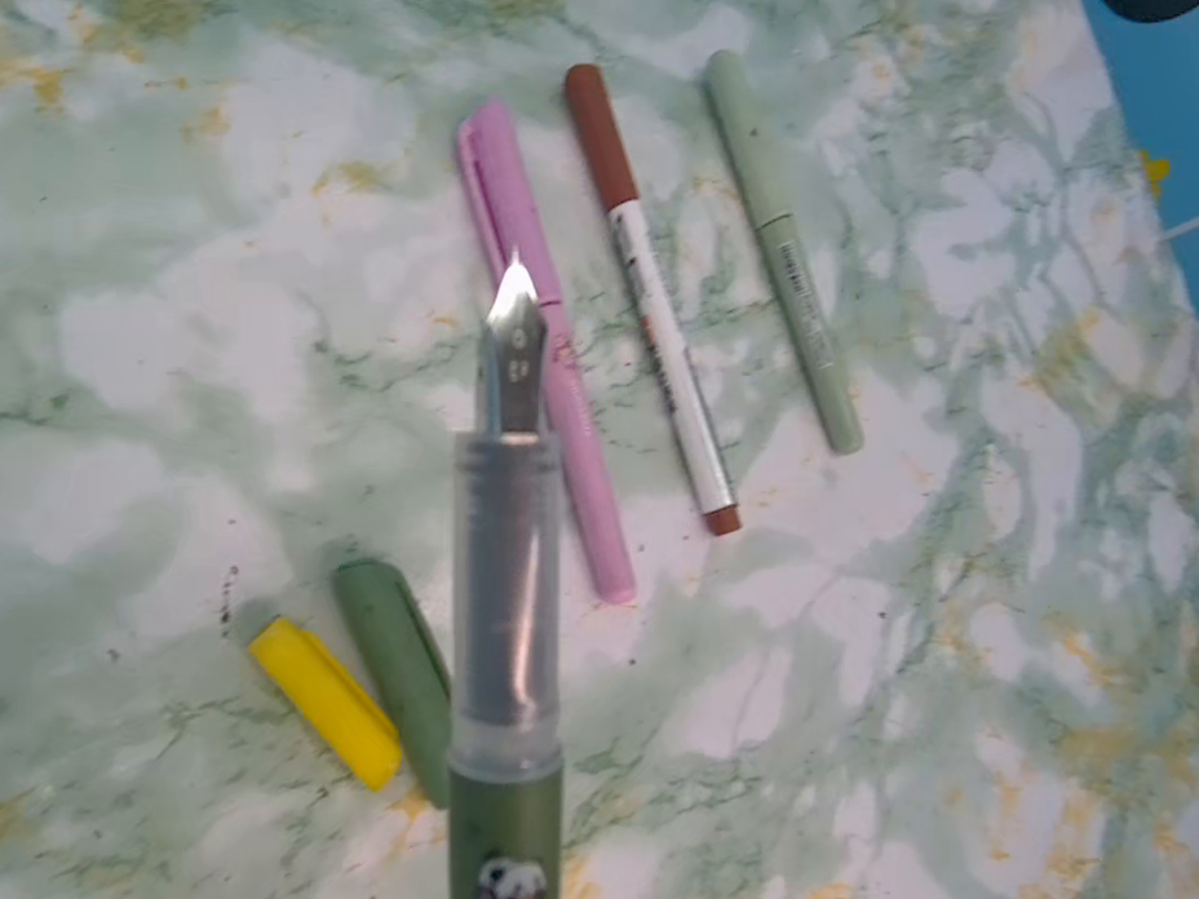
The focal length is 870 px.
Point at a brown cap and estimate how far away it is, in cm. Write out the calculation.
Location: (588, 94)
Opposite edges: (577, 65), (620, 204)
Size in the image = √((620 - 577)² + (204 - 65)²) = 145 px
Physical size ≈ 4.2 cm
Distance = focal length × physical size / size in the image = 870 × 4.2 / 145 = 25.2 cm
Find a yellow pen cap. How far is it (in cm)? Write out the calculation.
Location: (312, 676)
Opposite edges: (266, 627), (395, 772)
Size in the image = √((395 - 266)² + (772 - 627)²) = 194 px
Physical size ≈ 4.2 cm
Distance = focal length × physical size / size in the image = 870 × 4.2 / 194 = 18.8 cm
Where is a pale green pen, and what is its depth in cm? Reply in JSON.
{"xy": [751, 138], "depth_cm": 29.7}
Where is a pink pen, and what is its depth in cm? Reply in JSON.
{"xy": [492, 159], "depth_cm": 24.1}
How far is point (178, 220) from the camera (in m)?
0.203
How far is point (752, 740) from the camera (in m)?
0.262
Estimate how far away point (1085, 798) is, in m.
0.342
